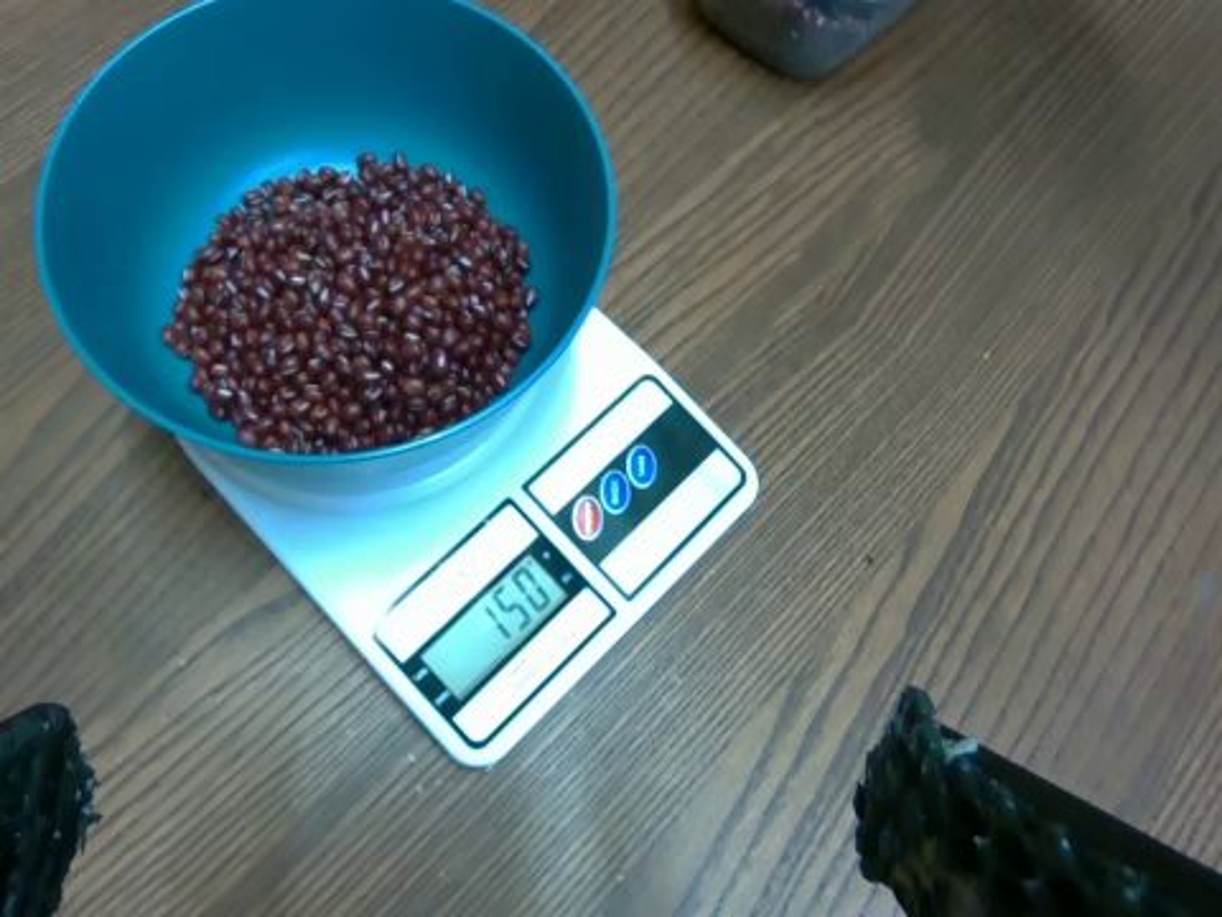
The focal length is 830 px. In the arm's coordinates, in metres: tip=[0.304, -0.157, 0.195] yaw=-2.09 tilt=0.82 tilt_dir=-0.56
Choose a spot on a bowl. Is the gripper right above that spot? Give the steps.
Bowl: pixel (136, 179)
Spot straight below the gripper: (466, 768)
Offset right in the picture ≈ -0.112 m
Offset up in the picture ≈ 0.179 m
Picture right, in the arm's axes = (cos(yaw), sin(yaw)) = (cos(-2.09), sin(-2.09)) = (-0.496, -0.868)
Picture up, in the arm's axes = (-sin(yaw), cos(yaw)) = (0.868, -0.496)
Move = offset right × picture right + offset up × picture up = -0.112 × (-0.496, -0.868) + 0.179 × (0.868, -0.496) = (0.211, 0.008) m
Target = tip + move = (0.304, -0.157) + (0.211, 0.008) = (0.515, -0.149) m
Length of the move = √(0.211² + 0.008²) = 0.211 m
Lined up (within 0.02 m)? 0.211 ≥ 0.02, so no
